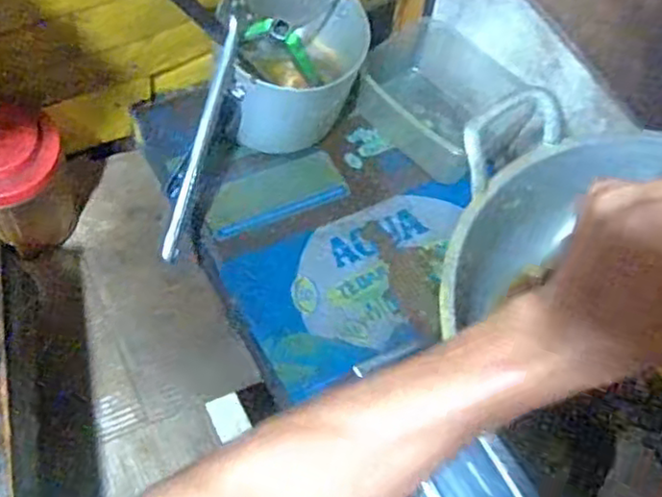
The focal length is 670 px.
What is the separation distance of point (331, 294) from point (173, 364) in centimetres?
21.7

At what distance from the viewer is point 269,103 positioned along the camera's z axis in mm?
853

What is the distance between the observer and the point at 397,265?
87.4cm

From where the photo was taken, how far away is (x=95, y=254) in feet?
2.802

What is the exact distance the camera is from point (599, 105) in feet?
2.729

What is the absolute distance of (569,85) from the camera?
0.860 metres

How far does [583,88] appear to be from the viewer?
0.843 meters

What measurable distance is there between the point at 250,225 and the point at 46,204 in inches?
10.69

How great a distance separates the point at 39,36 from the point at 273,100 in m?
0.291

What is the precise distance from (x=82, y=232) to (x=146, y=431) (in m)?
0.285

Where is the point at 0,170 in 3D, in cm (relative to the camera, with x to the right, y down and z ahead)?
(-37.5, -8.9, 70.8)

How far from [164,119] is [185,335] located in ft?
1.097

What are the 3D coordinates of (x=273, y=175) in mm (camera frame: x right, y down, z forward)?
(-83, -96, 913)

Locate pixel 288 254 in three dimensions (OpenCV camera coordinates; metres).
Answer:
(-0.059, 0.009, 0.861)

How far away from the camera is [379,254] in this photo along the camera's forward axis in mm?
880

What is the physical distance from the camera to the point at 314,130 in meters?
0.909

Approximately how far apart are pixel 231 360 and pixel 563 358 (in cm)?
55.1

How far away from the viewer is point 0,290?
0.601 meters
